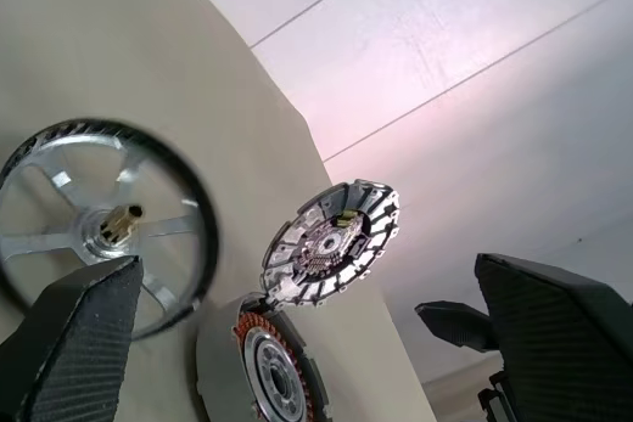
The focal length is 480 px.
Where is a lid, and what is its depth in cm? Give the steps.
Location: (326, 248)
Endpoints: (271, 304), (388, 187)
Span in pixels = sqrt((388 - 271)^2 + (304 - 187)^2) = 165 px
Actual span: about 9.1 cm
Distance from the camera = focal length * actual span / span in pixels = 480 * 9.1 / 165 = 26.5 cm
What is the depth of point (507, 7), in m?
0.80
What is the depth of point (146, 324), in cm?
20.9
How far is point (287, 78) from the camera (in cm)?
81.5
